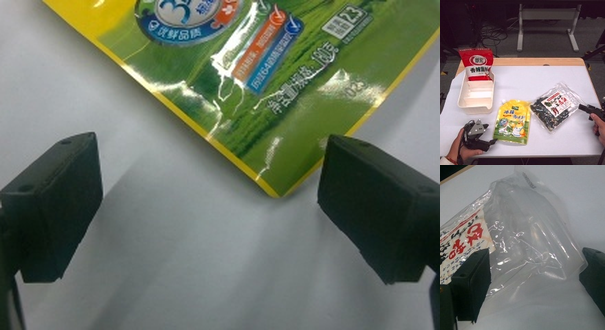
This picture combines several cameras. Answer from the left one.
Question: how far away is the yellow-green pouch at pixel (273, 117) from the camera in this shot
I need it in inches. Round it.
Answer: 4 inches

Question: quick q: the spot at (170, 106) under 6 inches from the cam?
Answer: Yes

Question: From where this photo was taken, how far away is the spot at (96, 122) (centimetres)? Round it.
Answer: 11 centimetres

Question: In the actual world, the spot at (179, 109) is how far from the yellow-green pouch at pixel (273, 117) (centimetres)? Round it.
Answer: 3 centimetres

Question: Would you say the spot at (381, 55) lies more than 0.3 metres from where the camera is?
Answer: No

